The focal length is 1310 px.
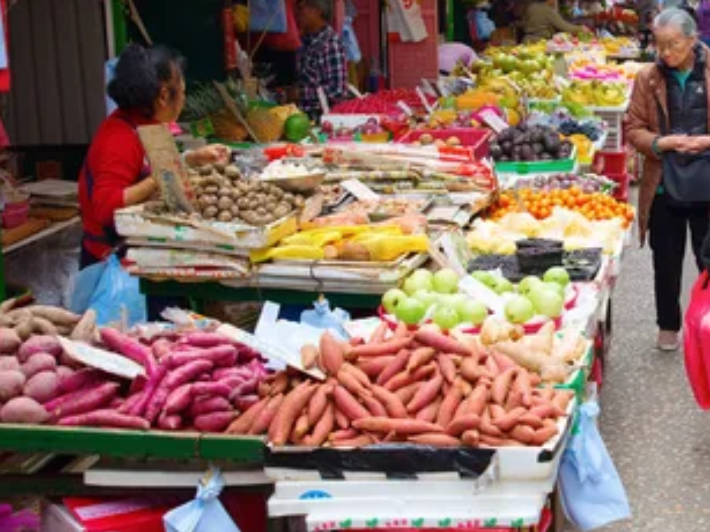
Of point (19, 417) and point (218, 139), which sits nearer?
point (19, 417)

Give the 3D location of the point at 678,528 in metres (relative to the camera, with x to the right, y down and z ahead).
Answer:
(1.35, 1.09, 5.34)

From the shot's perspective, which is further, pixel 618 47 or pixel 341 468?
pixel 618 47

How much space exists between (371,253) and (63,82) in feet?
16.7

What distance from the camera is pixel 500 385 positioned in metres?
3.68

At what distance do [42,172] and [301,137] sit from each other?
6.48ft

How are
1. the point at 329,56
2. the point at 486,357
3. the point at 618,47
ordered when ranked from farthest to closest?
1. the point at 618,47
2. the point at 329,56
3. the point at 486,357

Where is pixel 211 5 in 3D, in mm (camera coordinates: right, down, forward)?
(-1124, -2048, 10554)

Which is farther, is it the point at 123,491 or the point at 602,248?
the point at 602,248

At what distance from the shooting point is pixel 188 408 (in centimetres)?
378

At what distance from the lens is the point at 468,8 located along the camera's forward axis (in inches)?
808

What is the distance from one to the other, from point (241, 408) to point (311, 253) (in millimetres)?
1719

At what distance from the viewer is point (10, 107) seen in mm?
9877

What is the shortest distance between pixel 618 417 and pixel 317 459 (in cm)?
365

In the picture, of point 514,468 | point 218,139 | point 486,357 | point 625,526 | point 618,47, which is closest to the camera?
point 514,468

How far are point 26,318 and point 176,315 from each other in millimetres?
561

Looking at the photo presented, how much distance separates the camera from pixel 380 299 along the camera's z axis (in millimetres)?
5419

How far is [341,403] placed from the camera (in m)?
3.63

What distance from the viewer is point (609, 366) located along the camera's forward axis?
25.3ft

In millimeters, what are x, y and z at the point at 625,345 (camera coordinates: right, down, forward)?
(1712, 503, 8193)

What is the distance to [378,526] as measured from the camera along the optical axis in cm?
341

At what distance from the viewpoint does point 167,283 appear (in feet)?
18.9

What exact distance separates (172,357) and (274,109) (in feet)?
18.6
